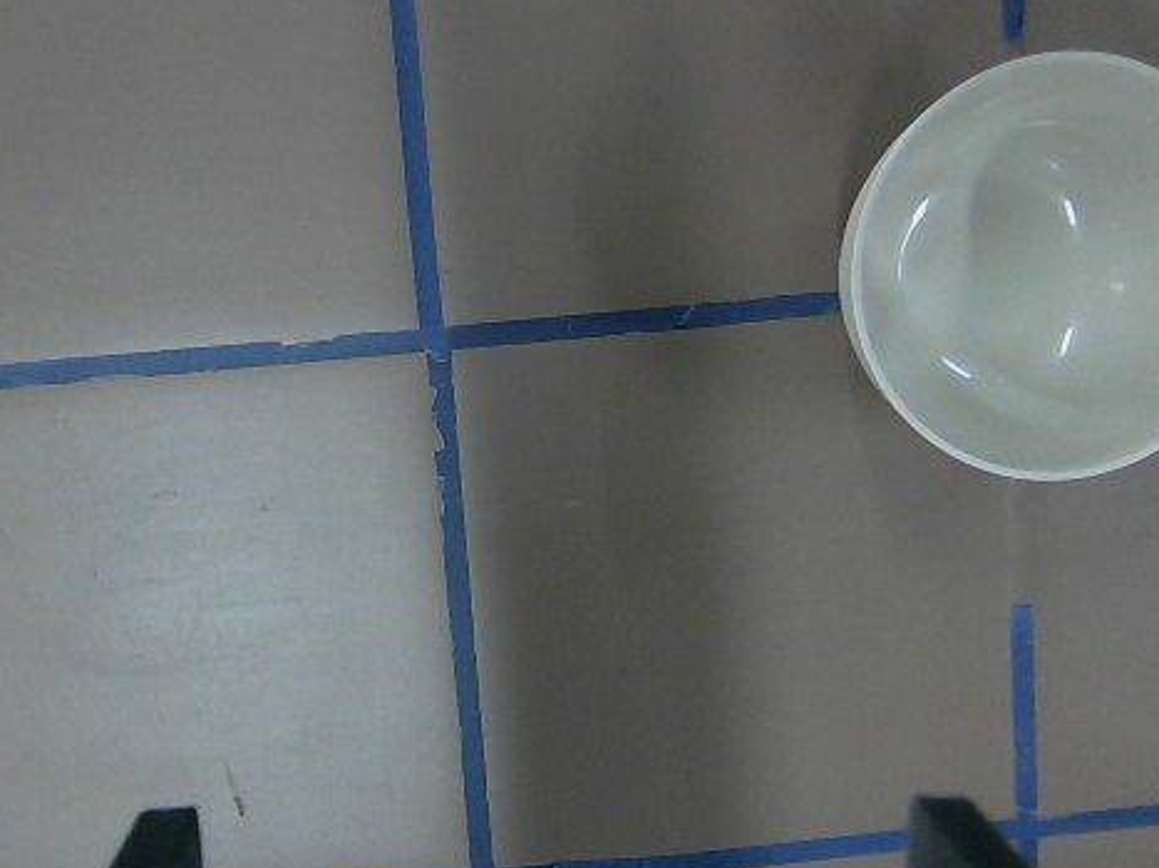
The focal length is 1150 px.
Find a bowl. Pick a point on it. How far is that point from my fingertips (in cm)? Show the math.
Where the fingertips would meet: pixel (547, 826), depth: about 16.0 cm
Bowl: pixel (1043, 261), depth: about 46.1 cm
Forward = object depth - fingertip depth = 46.1 - 16.0 = 30.1 cm
Right of the fingertips: about 22.2 cm
Down from the fingertips: about -11.9 cm
Distance = sqrt(forward^2 + right^2 + down^2) = sqrt(30.1^2 + 22.2^2 + (-11.9)^2) = 39.2 cm
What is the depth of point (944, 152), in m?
0.45
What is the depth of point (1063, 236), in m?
0.46
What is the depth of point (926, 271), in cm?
46.6
